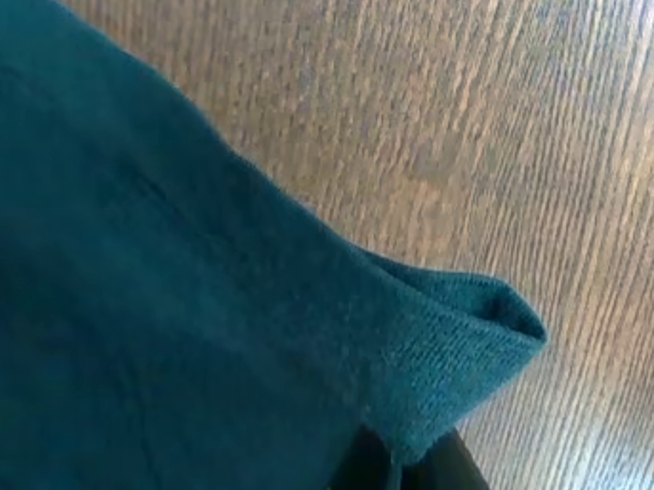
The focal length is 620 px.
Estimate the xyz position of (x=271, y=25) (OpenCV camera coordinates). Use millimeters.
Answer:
(-13, -53, 150)

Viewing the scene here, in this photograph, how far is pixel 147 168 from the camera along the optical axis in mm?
173

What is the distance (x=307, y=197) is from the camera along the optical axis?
0.541 ft

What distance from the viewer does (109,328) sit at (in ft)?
0.643

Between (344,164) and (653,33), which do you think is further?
(344,164)

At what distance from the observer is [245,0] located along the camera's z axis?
0.149m

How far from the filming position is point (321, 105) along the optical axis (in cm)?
15.5

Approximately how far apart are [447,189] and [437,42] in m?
0.037

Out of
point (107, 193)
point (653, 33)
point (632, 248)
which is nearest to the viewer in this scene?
point (653, 33)

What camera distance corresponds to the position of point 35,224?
7.32 inches

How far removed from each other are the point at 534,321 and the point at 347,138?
2.81 inches

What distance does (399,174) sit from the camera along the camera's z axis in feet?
0.517

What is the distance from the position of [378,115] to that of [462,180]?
0.027m

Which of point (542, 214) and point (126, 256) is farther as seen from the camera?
point (126, 256)

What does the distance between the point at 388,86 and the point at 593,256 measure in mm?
69

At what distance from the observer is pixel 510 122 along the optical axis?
0.146m

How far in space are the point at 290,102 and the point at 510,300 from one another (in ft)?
0.256

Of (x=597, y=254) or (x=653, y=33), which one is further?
(x=597, y=254)

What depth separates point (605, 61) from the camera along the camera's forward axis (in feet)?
0.447

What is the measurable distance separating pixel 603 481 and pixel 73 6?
198 millimetres

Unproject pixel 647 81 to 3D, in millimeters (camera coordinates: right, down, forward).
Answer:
(75, -39, 136)

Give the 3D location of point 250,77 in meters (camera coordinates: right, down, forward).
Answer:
(-0.019, -0.042, 0.156)

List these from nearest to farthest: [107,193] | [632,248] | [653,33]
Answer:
[653,33] < [632,248] < [107,193]
